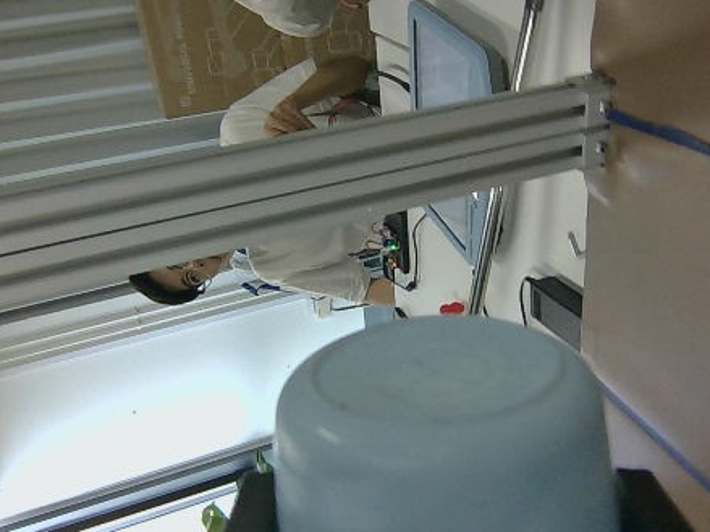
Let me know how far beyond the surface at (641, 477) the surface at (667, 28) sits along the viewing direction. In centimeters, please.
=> 32.7 centimeters
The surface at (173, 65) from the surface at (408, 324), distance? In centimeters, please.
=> 283.2 centimeters
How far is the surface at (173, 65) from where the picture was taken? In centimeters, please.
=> 279.1 centimeters
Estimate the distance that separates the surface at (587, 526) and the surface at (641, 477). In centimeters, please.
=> 3.3 centimeters
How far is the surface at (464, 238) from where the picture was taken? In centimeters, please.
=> 96.6 centimeters
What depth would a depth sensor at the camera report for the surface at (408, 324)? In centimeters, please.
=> 14.7 centimeters
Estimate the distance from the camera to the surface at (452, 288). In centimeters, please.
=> 111.3 centimeters
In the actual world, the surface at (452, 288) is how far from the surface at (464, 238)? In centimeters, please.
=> 16.2 centimeters
